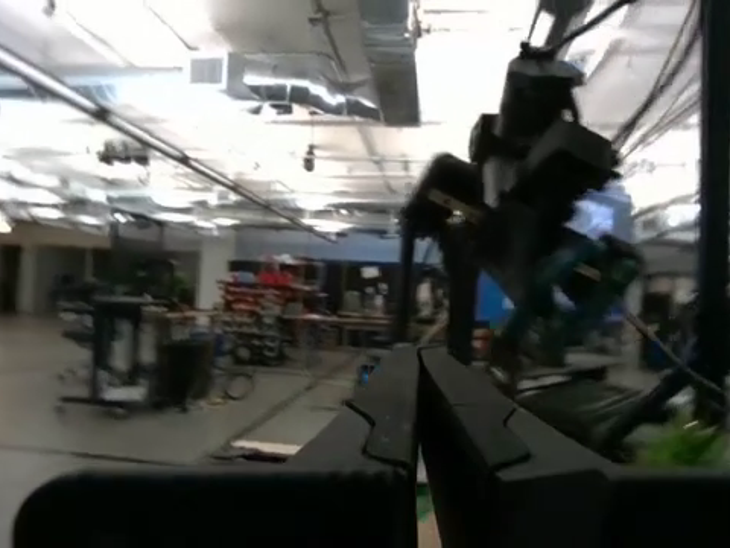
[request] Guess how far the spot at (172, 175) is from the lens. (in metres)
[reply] 4.75 metres.
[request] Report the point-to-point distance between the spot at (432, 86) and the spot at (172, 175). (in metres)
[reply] 2.65 metres.
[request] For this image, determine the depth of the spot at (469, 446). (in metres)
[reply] 0.07 metres.
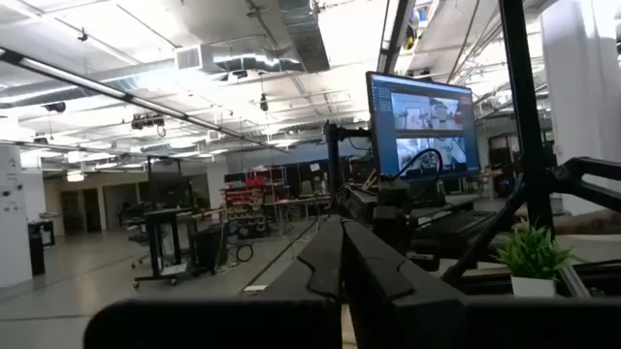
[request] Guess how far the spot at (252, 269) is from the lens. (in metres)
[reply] 3.00 metres.
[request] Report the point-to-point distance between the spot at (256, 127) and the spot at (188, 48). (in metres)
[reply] 1.77 metres.
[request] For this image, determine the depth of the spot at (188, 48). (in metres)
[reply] 3.30 metres.
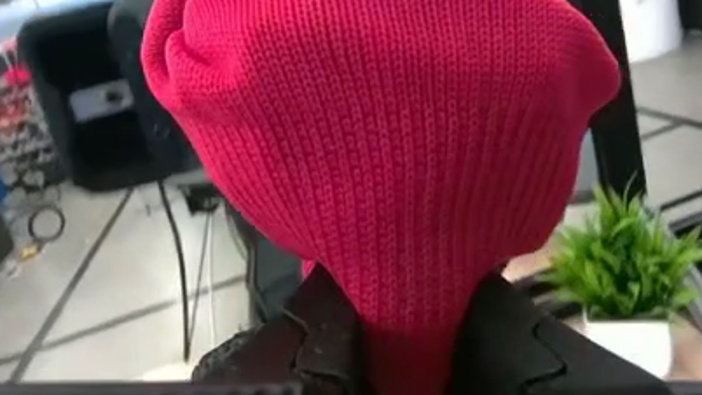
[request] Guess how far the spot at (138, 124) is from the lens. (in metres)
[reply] 0.18 metres.
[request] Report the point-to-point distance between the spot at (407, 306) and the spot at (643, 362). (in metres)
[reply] 0.49 metres.
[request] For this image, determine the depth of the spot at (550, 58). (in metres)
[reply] 0.08 metres.
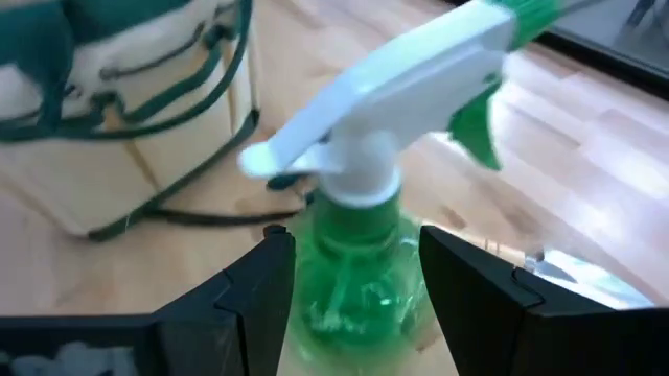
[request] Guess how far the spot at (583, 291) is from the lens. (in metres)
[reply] 0.20 metres.
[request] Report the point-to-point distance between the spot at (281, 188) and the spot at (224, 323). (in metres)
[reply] 0.21 metres.
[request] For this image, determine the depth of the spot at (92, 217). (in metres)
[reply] 0.21 metres.
